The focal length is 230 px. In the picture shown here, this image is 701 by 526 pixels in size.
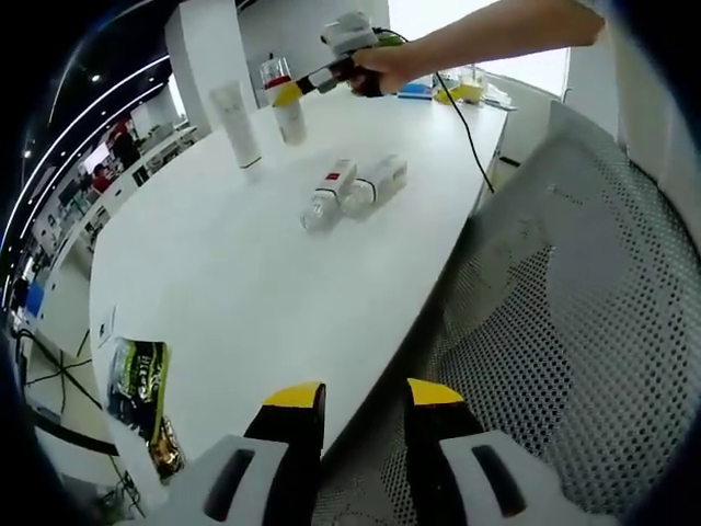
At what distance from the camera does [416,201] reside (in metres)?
0.267

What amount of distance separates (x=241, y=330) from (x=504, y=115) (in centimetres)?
100.7

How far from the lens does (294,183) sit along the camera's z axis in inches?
12.53

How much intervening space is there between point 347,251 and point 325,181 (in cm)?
9.8

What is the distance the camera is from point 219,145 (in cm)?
57.3

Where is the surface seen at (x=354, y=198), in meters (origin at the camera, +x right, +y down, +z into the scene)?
(-0.008, -0.087, 0.245)

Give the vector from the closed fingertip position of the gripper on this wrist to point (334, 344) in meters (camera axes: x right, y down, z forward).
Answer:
(-0.018, 0.001, 0.048)

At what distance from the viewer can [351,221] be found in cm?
25.2

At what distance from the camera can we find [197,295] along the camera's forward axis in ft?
0.695

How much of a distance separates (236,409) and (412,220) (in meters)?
0.250

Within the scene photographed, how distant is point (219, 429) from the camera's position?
0.431ft

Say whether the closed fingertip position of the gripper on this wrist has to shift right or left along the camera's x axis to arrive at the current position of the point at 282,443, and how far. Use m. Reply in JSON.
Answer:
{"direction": "left", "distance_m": 0.024}

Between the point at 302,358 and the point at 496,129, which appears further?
the point at 496,129

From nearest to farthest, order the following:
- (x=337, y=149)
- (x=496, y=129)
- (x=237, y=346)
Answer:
(x=237, y=346)
(x=337, y=149)
(x=496, y=129)

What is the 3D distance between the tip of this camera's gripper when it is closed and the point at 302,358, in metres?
0.061

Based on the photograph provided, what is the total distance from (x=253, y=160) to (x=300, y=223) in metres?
0.179

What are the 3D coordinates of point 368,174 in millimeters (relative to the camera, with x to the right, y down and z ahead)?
(9, -123, 258)

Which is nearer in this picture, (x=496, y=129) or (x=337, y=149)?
(x=337, y=149)

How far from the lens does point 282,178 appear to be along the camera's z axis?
1.096ft

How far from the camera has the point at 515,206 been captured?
168mm

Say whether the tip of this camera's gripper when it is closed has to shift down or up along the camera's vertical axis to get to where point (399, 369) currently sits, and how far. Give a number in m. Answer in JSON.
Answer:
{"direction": "down", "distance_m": 0.020}

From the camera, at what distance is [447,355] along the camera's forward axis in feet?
0.532

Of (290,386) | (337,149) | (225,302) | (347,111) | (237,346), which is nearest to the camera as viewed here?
(290,386)

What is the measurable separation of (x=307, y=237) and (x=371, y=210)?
0.080 meters

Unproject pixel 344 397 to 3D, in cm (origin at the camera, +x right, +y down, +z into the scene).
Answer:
(-1.2, 8.4, 14.8)

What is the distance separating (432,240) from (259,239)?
0.636ft
